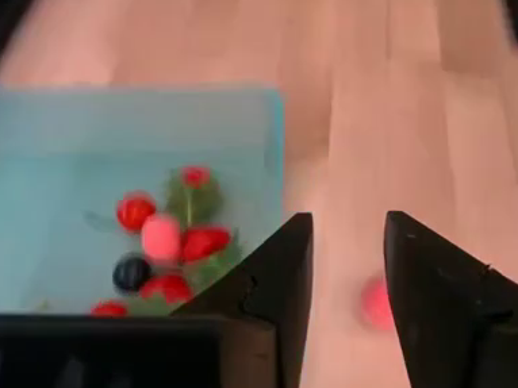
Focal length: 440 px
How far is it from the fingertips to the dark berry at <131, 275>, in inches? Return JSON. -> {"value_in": 8.0}
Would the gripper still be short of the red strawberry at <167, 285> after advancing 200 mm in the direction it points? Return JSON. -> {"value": false}
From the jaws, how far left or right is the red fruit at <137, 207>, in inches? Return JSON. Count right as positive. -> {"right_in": -5.0}
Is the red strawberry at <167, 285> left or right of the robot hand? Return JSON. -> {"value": "left"}
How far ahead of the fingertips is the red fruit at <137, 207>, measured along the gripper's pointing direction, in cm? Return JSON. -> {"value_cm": 16.4}
